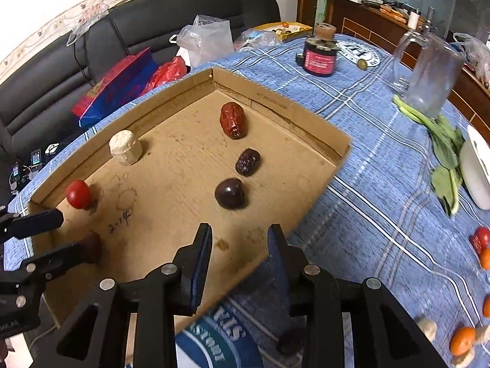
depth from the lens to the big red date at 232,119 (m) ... 0.210
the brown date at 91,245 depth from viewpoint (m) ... 0.141
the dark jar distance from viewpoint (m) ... 0.271
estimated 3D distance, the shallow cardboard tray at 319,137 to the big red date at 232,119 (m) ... 0.090
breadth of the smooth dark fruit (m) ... 0.025
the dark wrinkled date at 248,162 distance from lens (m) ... 0.185
